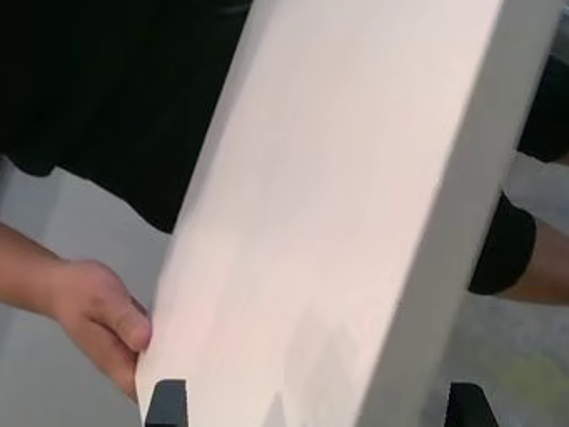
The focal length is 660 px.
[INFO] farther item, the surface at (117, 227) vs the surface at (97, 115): The surface at (117, 227)
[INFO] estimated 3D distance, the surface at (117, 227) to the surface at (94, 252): 2.7 inches
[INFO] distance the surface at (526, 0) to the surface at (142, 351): 14.9 inches
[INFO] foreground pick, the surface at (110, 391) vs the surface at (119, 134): The surface at (119, 134)
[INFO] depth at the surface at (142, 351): 18.5 inches
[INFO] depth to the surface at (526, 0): 6.5 inches
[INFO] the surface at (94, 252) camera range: 52.0 inches
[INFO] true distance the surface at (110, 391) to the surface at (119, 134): 36.3 inches
